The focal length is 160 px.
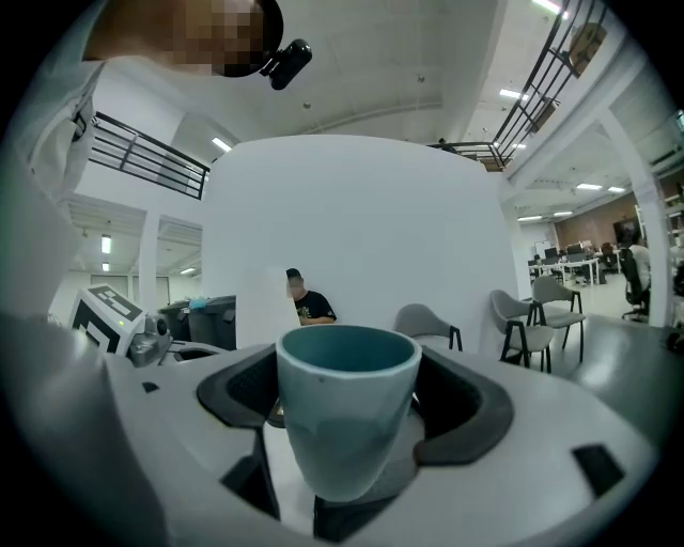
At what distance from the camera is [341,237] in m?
1.527

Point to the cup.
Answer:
(347,410)

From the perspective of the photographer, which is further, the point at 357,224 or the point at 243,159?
the point at 243,159

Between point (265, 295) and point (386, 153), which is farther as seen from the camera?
point (386, 153)

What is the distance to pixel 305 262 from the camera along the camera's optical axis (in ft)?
5.248

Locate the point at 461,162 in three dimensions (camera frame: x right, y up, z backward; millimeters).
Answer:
(1179, 1088, -1290)

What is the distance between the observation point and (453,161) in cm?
130.9

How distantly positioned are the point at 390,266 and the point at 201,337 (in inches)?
66.75

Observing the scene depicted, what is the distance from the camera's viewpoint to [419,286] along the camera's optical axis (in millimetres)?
1329

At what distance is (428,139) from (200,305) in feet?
25.995

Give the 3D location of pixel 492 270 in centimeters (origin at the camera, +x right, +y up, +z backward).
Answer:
(131.0, -1.7, -117.6)

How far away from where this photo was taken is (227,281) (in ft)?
6.282

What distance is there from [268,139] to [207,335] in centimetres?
269.9

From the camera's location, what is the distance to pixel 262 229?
1.793 metres

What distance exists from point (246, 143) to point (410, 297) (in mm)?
3426

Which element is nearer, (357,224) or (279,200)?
(357,224)

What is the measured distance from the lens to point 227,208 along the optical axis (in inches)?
81.15

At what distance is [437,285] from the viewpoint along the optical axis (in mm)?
1293
